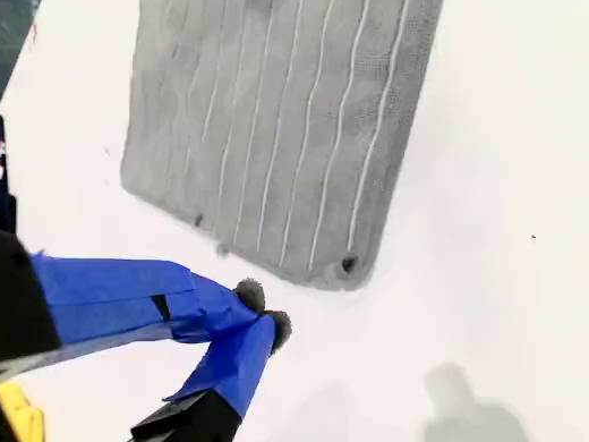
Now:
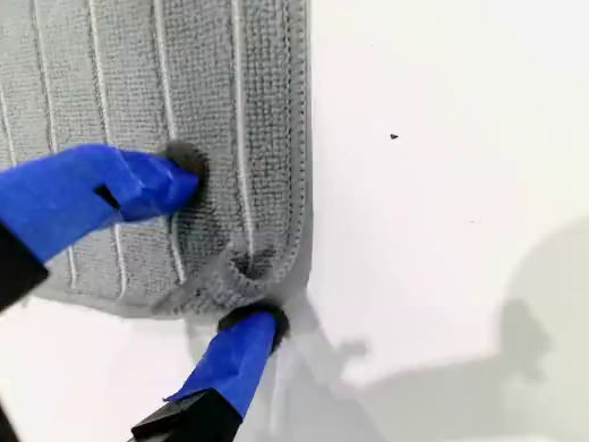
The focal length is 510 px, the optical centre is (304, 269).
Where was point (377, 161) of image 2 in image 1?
[556, 277]
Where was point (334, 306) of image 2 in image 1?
[497, 358]
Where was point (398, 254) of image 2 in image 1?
[552, 339]
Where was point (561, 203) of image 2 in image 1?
out of view
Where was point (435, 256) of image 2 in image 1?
[577, 348]
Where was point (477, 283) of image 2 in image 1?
out of view
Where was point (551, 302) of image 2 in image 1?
out of view
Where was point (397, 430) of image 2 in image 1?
out of view
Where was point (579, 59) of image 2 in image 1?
out of view
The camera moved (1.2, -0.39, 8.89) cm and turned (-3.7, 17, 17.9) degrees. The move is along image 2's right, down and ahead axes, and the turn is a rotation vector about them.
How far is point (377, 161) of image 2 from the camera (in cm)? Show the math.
Match in image 1: (556, 277)
Lens distortion: small
With the camera's turn undone = (556, 277) rotated by (3.7, -17, -17.9) degrees = (377, 196)
Parallax in y = 196 − 161 = 35 px
Pixels from centre = 196 − 269 = -73 px
Depth = (focal length × move down − pixels from centre × move ahead) ÷ parallax = (510 × (-0.39) − (-73) × 8.89) ÷ 35 = (-198.9 − (-648.97)) ÷ 35 = 450.07 ÷ 35 = 12.9 cm
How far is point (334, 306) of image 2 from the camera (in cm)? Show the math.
Match in image 1: (497, 358)
Lens distortion: small
With the camera's turn undone = (497, 358) rotated by (3.7, -17, -17.9) degrees = (350, 284)
Parallax in y = 284 − 306 = -22 px
Pixels from centre = 284 − 269 = 15 px
Depth = (focal length × move down − pixels from centre × move ahead) ÷ parallax = (510 × (-0.39) − 15 × 8.89) ÷ (-22) = (-198.9 − 133.35) ÷ (-22) = -332.25 ÷ (-22) = 15.1 cm
